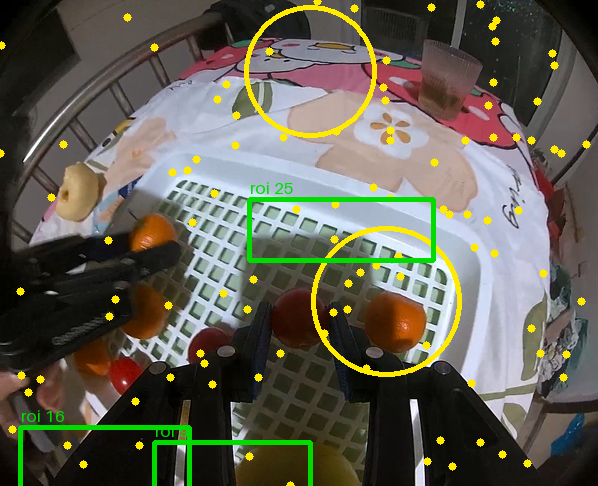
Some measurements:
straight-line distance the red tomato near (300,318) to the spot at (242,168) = 135 mm.
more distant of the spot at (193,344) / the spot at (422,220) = The spot at (422,220).
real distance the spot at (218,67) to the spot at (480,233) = 596 mm.
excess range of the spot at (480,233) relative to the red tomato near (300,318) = 55 mm.
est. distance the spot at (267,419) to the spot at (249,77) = 493 mm.
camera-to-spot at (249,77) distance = 338 mm.
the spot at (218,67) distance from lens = 395 mm.
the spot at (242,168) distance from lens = 181 mm.
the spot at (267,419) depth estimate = 118 mm.
